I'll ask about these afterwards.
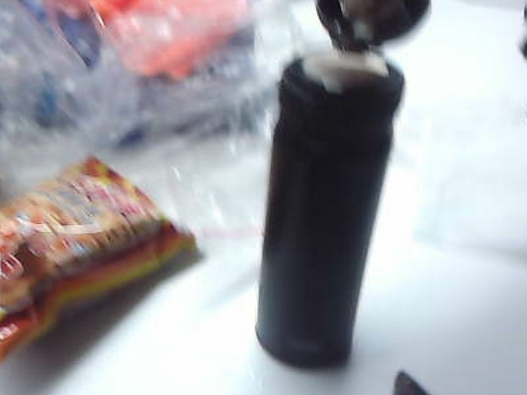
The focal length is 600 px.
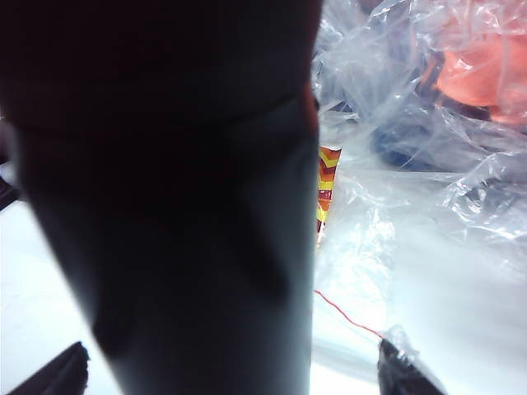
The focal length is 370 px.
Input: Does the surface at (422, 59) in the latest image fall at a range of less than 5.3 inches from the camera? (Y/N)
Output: N
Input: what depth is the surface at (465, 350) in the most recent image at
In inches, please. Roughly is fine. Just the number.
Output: 8
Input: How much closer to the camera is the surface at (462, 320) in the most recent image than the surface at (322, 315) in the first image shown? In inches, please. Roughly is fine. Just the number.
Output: 5
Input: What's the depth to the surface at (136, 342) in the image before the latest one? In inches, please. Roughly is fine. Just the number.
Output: 16
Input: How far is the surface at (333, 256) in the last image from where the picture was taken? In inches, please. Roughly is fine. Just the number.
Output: 10
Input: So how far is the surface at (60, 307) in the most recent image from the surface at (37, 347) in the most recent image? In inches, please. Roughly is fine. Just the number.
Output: 1
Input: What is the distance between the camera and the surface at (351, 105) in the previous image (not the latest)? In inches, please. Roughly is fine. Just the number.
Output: 11
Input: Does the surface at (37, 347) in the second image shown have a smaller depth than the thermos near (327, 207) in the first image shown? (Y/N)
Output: Y
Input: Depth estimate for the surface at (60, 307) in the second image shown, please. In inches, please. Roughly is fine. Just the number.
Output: 10
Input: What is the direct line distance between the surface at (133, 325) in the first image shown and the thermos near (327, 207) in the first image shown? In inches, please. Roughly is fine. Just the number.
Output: 7
